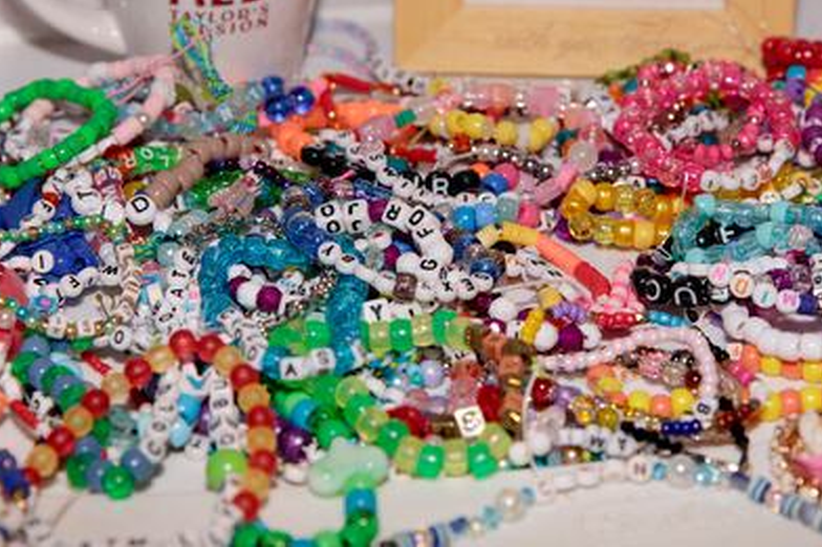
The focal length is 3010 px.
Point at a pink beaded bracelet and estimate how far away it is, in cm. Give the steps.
Position in the image: (709, 158)
Opposite edges: (615, 120), (797, 135)
Size in pixels = sqrt((797 - 615)^2 + (135 - 120)^2) = 183 px
Actual size ≈ 6.5 cm
Depth = focal length * actual size / size in pixels = 3010 * 6.5 / 183 = 106.9 cm
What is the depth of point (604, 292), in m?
1.006
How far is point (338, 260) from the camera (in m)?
0.999
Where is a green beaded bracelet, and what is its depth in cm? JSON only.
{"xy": [57, 149], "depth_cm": 104.2}
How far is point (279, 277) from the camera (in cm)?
100.8
